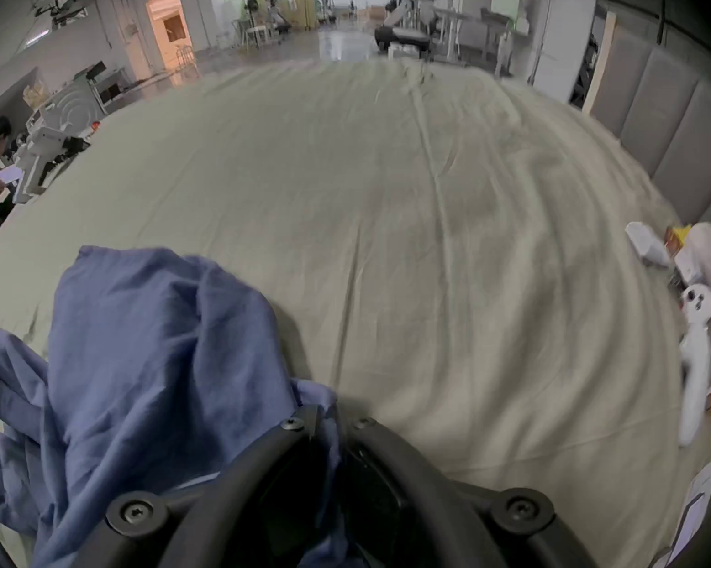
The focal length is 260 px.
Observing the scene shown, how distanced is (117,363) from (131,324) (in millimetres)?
27

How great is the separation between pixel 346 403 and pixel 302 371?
0.029 m

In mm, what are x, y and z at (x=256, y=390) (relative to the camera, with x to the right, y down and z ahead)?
(-48, 53, 114)

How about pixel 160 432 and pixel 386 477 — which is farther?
pixel 160 432

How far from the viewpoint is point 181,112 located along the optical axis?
354mm

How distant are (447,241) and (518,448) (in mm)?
139

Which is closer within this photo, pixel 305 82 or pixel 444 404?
pixel 444 404

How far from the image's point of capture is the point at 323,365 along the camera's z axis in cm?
13.2

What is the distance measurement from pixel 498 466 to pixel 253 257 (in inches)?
7.67

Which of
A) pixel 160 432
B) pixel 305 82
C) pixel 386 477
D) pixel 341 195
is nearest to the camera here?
pixel 386 477

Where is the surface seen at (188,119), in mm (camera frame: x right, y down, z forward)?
(-278, -289, 325)

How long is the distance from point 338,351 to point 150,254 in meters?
0.147

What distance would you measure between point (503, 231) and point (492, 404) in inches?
4.99

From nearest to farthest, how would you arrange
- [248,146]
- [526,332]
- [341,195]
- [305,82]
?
[526,332]
[341,195]
[248,146]
[305,82]

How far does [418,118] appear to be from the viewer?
0.914 ft

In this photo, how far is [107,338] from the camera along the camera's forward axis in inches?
4.65

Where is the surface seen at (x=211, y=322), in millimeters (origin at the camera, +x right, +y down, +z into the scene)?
(-78, 20, 125)

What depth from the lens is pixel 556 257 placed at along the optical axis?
167 millimetres

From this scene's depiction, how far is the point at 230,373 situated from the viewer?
118 mm

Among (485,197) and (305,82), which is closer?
(485,197)

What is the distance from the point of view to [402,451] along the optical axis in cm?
6.6

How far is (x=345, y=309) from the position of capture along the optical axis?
0.149m

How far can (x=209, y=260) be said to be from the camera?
0.158m
